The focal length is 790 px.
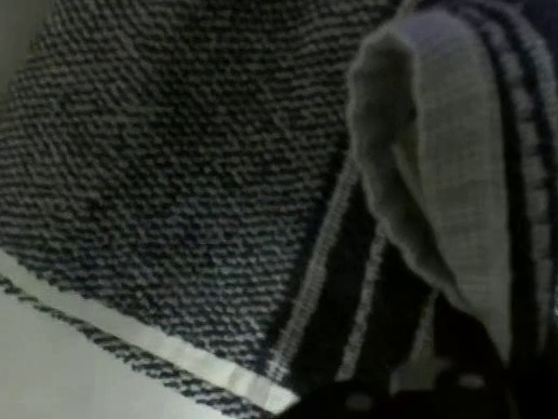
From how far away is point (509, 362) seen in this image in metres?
0.143

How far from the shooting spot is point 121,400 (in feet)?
0.981

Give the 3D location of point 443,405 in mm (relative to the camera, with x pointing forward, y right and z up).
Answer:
(118, 25, -30)

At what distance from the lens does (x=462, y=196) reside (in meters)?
0.143

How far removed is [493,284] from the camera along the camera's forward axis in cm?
14.2

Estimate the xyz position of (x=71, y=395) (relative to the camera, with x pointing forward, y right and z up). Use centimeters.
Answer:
(29.8, -7.6, -6.9)

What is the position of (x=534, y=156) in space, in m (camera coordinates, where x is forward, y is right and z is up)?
(0.140, 0.046, 0.010)

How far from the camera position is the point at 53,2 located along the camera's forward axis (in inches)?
11.04

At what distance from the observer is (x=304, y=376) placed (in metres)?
0.211

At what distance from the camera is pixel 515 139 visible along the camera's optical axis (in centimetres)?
14.0

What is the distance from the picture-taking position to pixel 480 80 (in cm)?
14.1

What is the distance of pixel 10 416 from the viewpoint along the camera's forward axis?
11.75 inches
